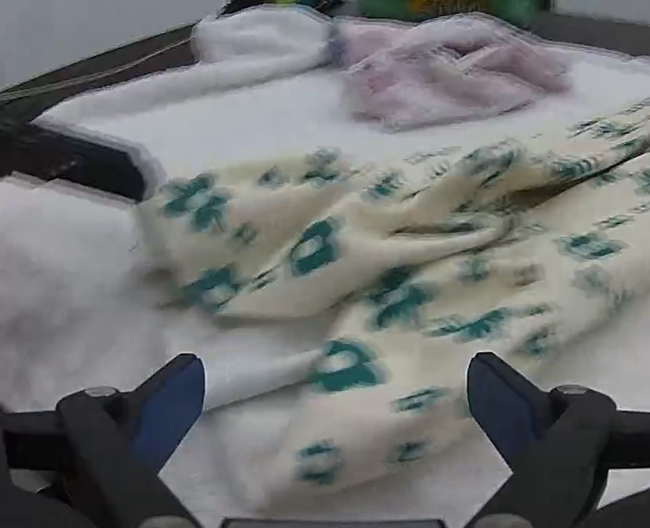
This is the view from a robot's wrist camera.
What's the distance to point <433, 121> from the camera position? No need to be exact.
Depth: 18 inches.

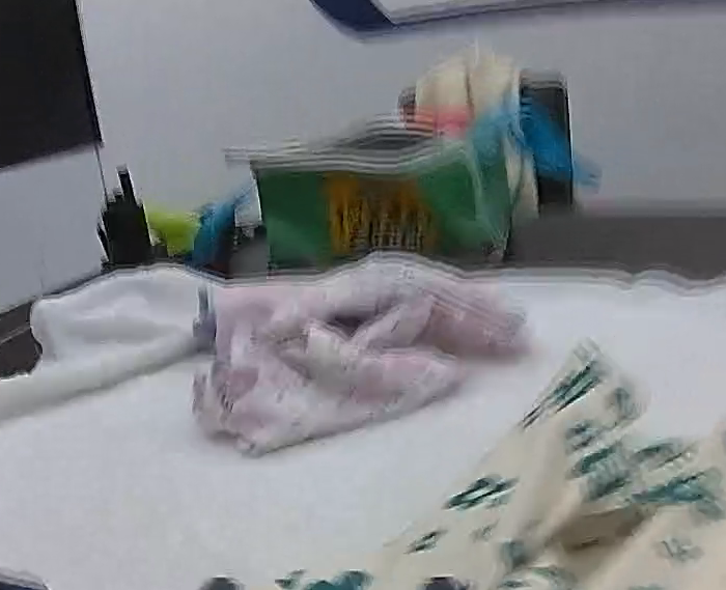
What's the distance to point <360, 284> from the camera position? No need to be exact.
Depth: 21 inches.

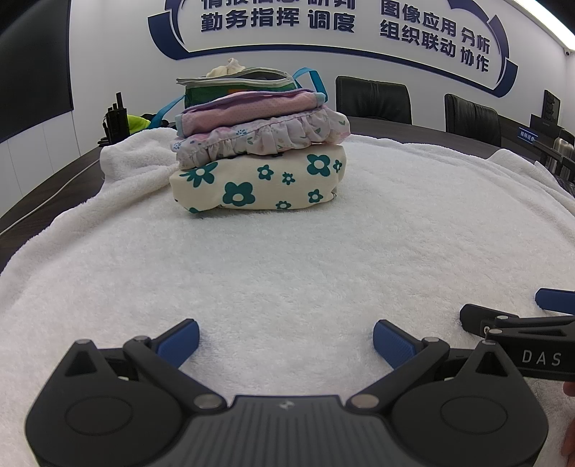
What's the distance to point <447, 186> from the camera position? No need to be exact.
Depth: 14 inches.

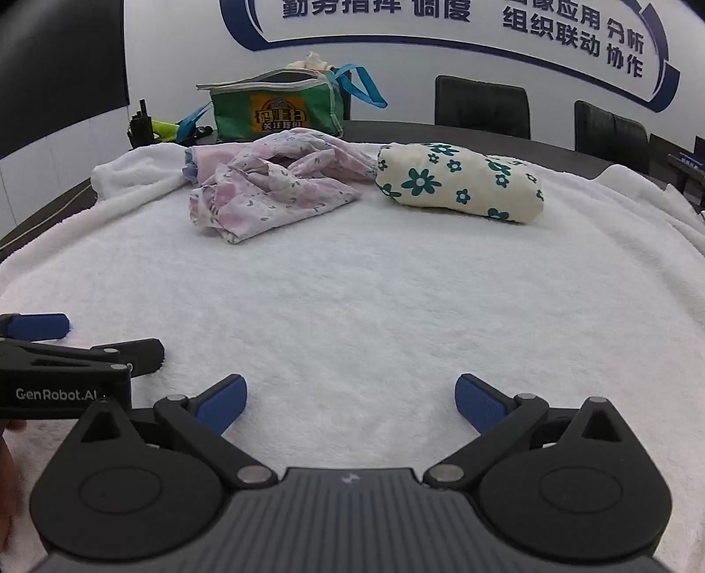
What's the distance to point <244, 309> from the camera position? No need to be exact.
Depth: 8 inches.

